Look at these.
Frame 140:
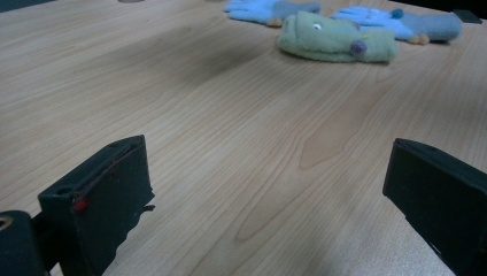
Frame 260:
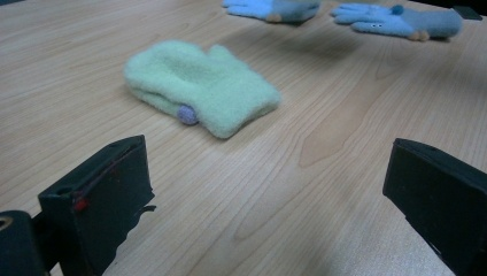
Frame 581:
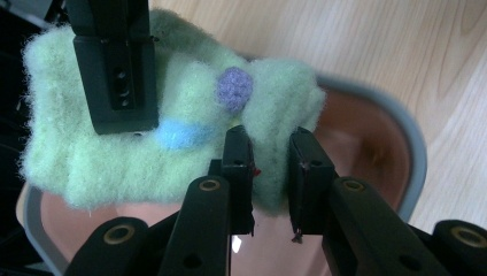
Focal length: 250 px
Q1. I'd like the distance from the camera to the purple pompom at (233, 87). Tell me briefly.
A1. The range from the camera to the purple pompom at (233, 87) is 9.7 centimetres.

